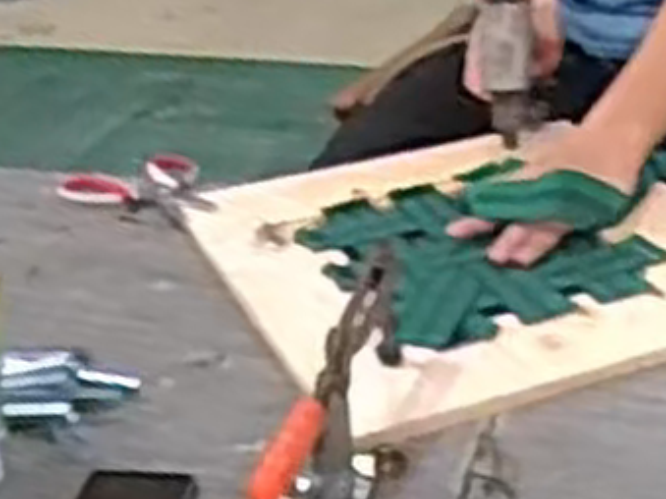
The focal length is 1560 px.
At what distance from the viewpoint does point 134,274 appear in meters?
1.329

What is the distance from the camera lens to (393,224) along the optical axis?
53.34 inches

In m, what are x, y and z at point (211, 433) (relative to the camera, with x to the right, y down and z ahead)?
(-0.088, 0.132, 1.124)

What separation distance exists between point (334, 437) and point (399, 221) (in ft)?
1.195

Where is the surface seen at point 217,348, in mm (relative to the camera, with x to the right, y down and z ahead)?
(-91, 78, 1221)

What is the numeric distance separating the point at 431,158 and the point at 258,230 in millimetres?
206

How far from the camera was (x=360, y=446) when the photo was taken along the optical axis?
1.083 m

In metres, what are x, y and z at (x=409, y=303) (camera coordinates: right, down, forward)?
(0.059, 0.042, 1.218)

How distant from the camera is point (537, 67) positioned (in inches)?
57.17

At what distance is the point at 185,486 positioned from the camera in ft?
3.430

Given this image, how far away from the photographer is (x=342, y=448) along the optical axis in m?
1.036

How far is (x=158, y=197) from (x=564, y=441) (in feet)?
1.716

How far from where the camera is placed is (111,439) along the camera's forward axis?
111.1 centimetres

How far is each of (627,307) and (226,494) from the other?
1.180 feet

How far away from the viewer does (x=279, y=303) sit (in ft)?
4.122

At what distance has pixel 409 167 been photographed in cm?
148.1

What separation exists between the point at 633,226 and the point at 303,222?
0.281 metres

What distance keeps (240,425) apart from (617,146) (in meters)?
0.458
